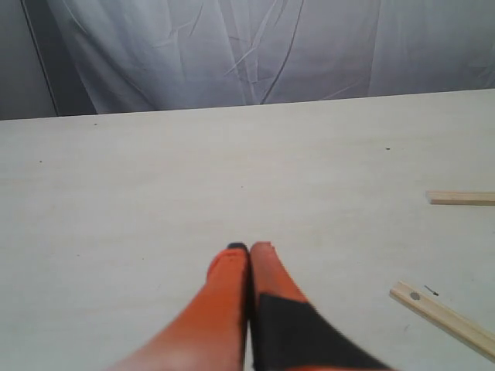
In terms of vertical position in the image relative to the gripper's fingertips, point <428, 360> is further down.
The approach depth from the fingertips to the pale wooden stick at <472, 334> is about 13.0 centimetres.
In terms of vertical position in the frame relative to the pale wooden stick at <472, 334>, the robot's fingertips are further up.
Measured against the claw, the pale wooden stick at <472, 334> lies right.
